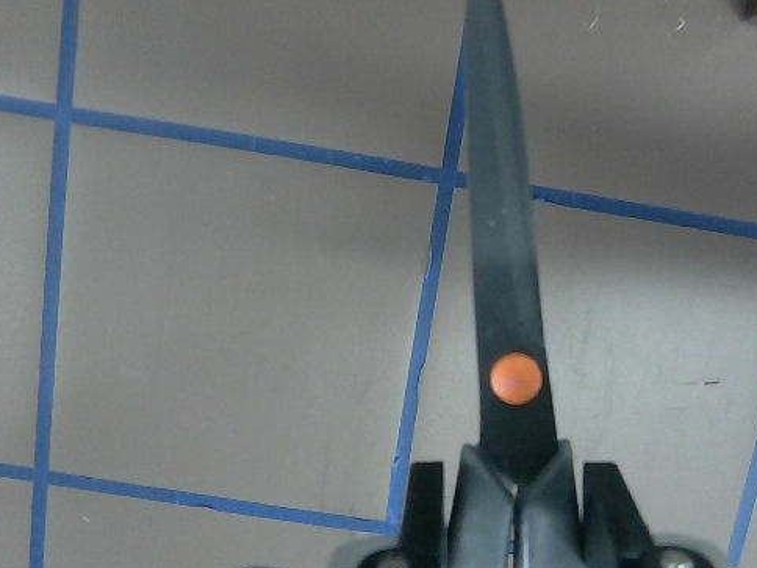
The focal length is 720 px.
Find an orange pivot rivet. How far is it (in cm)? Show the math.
Position in the image: (516, 376)
Endpoints: (498, 360), (534, 397)
Size in pixels = sqrt((534 - 498)**2 + (397 - 360)**2) = 52 px
Physical size ~ 1.0 cm
Distance from the camera = focal length * physical size / size in pixels = 720 * 1.0 / 52 = 13.8 cm
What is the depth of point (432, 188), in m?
0.454
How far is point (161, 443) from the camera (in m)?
0.477
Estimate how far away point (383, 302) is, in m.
0.464
